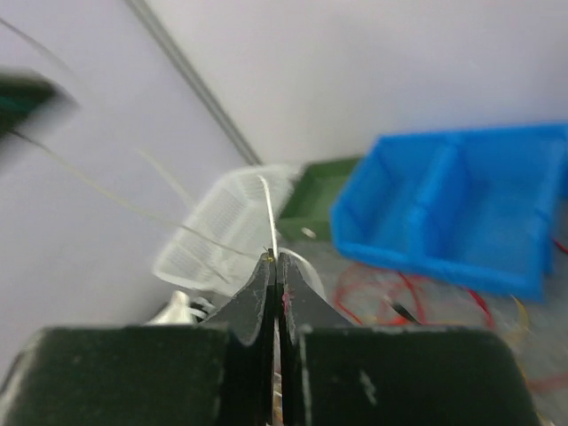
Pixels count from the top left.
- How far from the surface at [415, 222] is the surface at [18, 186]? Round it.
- Approximately 70 cm.
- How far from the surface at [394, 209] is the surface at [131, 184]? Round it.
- Approximately 58 cm.
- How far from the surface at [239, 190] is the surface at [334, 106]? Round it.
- Approximately 37 cm.
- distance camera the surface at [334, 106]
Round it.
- Approximately 73 cm.
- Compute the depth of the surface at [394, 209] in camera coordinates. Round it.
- Approximately 68 cm.
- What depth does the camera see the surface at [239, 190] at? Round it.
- Approximately 97 cm.
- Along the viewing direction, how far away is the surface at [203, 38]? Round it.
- Approximately 77 cm.
